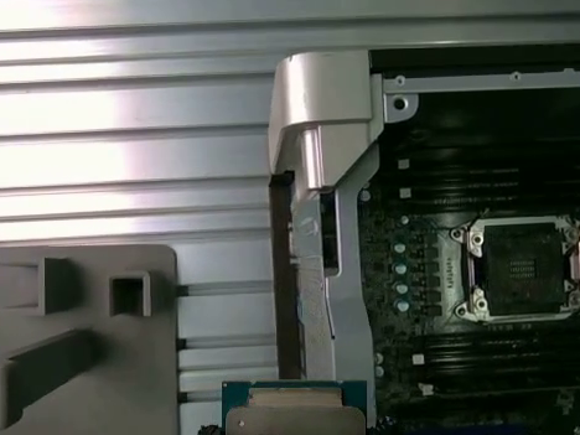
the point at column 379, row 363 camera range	0.344 m.
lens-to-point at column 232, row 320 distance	0.363 m.
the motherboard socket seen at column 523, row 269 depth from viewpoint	0.360 m.
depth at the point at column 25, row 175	0.362 m.
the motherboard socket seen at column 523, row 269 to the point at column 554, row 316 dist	0.041 m.
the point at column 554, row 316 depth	0.360 m.
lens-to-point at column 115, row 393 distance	0.345 m.
